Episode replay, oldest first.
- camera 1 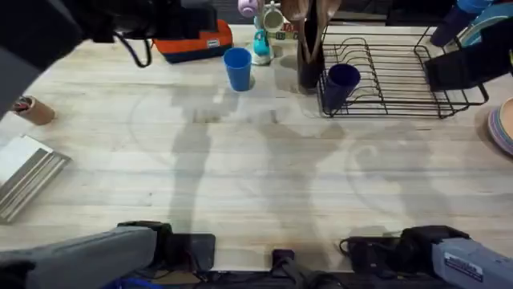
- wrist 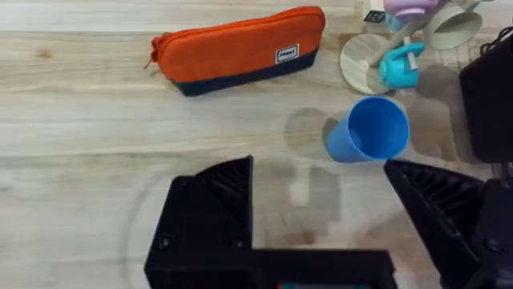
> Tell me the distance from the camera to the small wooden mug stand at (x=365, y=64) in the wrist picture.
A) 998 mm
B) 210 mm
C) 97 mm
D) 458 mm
D
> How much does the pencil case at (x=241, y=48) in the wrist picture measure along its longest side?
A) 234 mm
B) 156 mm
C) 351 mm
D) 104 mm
A
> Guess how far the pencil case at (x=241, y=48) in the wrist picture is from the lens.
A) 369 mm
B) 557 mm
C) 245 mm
A
